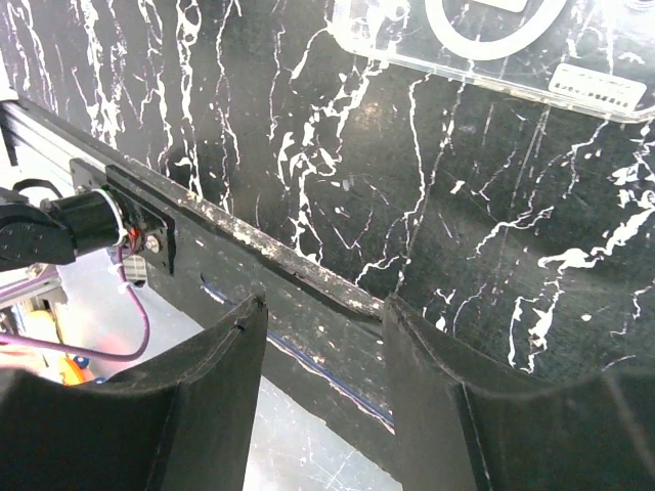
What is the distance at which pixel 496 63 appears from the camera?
17.3 cm

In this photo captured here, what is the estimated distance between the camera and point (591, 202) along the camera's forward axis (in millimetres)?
170

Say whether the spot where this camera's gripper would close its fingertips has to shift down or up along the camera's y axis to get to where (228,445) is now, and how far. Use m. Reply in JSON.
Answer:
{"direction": "down", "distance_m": 0.026}

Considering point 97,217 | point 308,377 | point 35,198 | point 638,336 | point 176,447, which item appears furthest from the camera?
point 35,198

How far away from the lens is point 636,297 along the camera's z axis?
172 mm

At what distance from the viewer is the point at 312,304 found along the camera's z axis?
12.18 inches

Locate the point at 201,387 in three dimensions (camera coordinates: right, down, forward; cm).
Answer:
(-2.3, 2.5, 7.2)

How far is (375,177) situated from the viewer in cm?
23.1

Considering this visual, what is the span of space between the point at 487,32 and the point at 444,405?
164 mm

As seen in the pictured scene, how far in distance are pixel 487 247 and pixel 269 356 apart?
0.23 metres

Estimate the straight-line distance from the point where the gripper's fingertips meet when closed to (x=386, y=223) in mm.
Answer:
102

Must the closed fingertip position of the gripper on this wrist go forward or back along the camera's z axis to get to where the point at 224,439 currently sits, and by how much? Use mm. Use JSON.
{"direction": "back", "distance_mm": 60}

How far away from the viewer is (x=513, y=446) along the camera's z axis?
53mm

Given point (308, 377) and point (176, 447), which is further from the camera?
point (308, 377)

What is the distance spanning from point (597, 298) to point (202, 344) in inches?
6.92

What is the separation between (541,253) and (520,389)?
0.476ft

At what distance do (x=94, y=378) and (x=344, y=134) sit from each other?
2.452ft

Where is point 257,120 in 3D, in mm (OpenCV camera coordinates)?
(-48, -88, 272)

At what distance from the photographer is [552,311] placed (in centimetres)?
19.6

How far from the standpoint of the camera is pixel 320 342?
12.55 inches

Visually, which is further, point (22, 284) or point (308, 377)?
point (22, 284)

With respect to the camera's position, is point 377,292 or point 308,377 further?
point 308,377

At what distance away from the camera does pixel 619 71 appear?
149 millimetres

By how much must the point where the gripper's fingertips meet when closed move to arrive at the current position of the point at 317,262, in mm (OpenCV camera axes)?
(-6, -11, 135)

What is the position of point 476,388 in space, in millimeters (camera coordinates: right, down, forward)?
(24, 22, 64)

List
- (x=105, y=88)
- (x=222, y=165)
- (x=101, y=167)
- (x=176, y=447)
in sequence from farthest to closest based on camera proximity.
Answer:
(x=101, y=167) → (x=105, y=88) → (x=222, y=165) → (x=176, y=447)

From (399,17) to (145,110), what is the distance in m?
0.25
